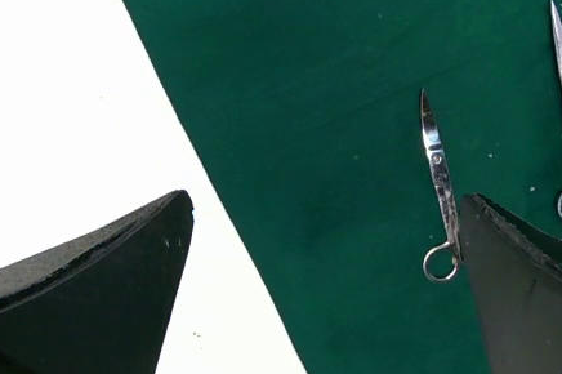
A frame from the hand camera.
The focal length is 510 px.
Input: What side-to-side motion aligns the claw with the scissors located at (433, 148)?
A) right: 60 mm
B) left: 60 mm
Output: A) right: 60 mm
Input: How much farther forward along the gripper's pointing direction is the scissors located at (433, 148) than the fingertips?
A) 68 mm
B) 121 mm
Output: B) 121 mm
